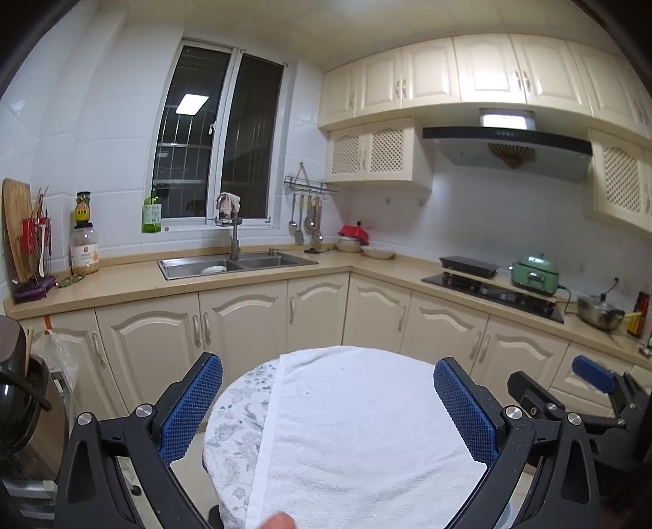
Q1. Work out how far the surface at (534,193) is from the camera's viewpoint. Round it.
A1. 1.1 meters

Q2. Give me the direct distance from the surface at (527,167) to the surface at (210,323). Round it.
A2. 1.9 meters

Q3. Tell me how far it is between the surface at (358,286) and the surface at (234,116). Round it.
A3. 1.4 meters

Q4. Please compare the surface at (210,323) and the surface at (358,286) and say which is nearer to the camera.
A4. the surface at (210,323)

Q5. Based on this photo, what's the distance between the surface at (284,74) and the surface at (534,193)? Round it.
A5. 1.9 meters

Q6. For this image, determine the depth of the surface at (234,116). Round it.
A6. 1.4 meters

